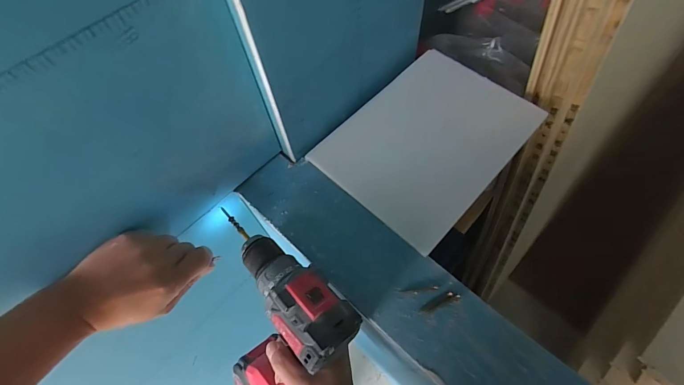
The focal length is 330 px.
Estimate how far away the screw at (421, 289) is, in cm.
34.5
